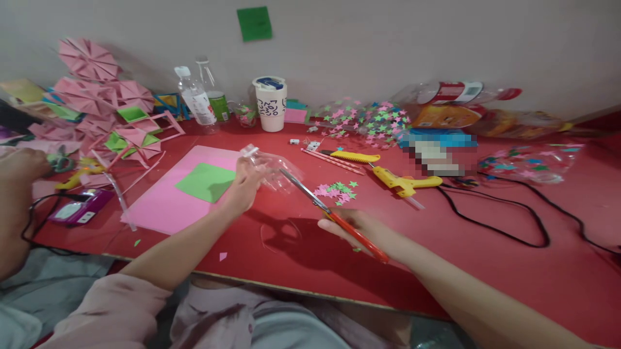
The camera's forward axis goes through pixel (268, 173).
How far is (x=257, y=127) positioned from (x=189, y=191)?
0.356 m

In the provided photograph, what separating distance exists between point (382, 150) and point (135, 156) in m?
0.686

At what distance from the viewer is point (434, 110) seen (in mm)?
405

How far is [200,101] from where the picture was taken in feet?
1.330

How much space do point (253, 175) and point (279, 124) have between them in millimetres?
331

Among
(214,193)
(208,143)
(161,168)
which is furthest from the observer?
(208,143)

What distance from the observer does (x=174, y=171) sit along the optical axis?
41.3 centimetres

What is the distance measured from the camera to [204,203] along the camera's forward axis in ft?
1.172

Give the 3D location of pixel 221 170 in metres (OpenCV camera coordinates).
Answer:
(-0.125, -0.009, 0.409)

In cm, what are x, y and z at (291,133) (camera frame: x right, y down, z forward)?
(7.5, -17.5, 50.5)

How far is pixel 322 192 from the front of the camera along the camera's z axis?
347mm

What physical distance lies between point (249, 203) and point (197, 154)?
0.974ft

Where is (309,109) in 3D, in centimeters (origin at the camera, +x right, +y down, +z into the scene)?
(13.7, -28.1, 51.3)

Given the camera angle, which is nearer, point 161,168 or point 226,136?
point 161,168

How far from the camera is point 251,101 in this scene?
0.509 meters

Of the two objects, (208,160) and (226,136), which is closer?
(208,160)

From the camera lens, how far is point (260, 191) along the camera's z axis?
366mm

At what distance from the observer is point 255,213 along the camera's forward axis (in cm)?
32.2

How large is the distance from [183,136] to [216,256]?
47.6cm

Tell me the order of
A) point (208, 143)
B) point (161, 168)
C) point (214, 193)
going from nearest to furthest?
point (214, 193) < point (161, 168) < point (208, 143)

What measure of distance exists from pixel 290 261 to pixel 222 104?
544 millimetres

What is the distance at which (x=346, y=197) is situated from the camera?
13.28 inches
